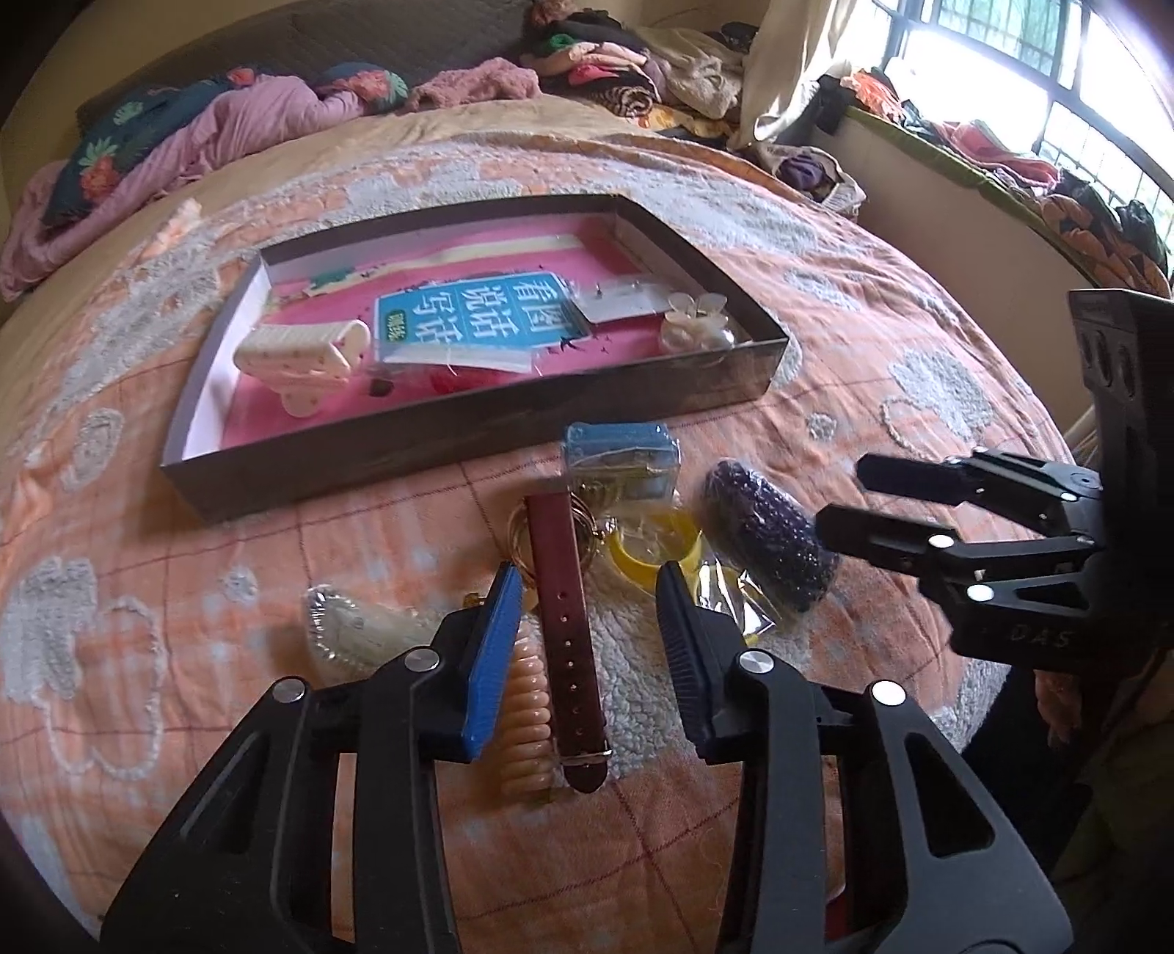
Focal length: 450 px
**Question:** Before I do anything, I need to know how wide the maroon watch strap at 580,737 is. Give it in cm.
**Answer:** 1.3 centimetres

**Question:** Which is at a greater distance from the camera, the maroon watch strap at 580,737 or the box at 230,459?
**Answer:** the box

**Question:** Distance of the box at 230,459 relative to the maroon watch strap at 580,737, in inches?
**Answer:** 6.3 inches

